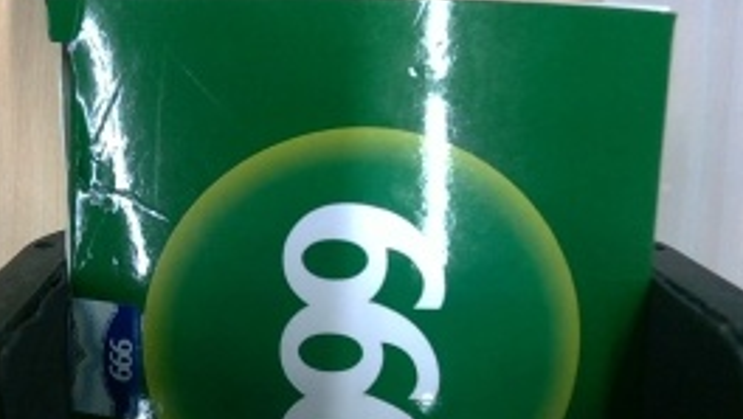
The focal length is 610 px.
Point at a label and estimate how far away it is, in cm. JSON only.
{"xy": [361, 324], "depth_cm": 7.6}
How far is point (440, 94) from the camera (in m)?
0.07
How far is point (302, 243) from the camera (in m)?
0.07
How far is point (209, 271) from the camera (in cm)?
7.7
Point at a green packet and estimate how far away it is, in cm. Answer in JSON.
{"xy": [364, 164], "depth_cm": 7.4}
